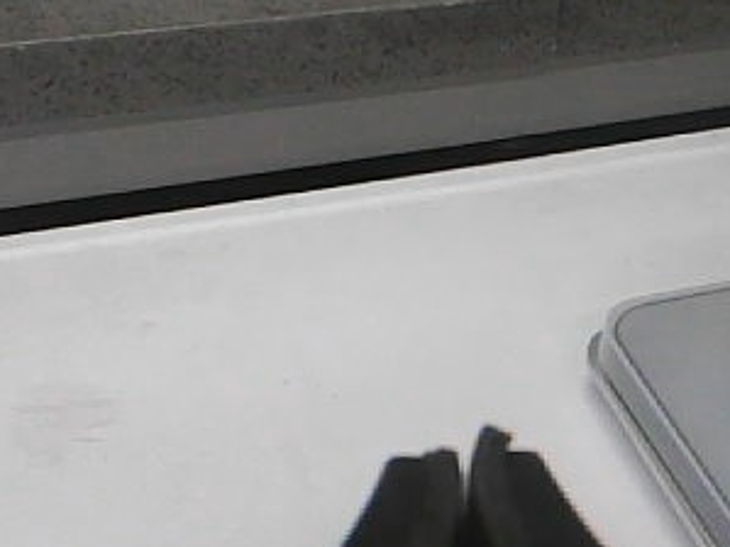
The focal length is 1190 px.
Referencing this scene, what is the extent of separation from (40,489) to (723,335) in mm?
261

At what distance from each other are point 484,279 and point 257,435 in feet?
0.45

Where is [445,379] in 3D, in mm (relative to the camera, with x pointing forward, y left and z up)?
(490, -33, -44)

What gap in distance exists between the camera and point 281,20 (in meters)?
0.54

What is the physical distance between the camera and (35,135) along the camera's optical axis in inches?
21.96

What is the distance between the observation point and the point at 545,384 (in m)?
0.49

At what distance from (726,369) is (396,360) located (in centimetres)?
13.6

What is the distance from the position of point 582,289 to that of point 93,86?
0.23 meters

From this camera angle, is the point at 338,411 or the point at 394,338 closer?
the point at 338,411

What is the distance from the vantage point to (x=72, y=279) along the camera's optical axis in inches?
21.60

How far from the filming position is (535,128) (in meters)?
0.63

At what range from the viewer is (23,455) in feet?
1.51

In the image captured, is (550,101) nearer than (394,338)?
No

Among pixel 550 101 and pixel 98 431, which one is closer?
pixel 98 431

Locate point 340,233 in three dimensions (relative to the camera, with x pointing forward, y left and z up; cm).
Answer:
(57.6, 1.2, 1.9)

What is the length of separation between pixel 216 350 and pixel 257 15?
0.15m

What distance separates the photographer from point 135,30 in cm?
53.3

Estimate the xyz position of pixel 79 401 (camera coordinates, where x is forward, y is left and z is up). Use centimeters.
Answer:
(48.4, 11.2, -5.0)

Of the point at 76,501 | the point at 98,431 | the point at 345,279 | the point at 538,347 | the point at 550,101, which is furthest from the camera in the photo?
the point at 550,101

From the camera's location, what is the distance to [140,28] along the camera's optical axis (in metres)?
0.54

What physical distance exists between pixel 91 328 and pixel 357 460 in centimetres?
13.8

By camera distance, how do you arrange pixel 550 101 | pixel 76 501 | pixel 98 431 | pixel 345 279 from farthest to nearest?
pixel 550 101 → pixel 345 279 → pixel 98 431 → pixel 76 501

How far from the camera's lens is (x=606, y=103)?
0.63m
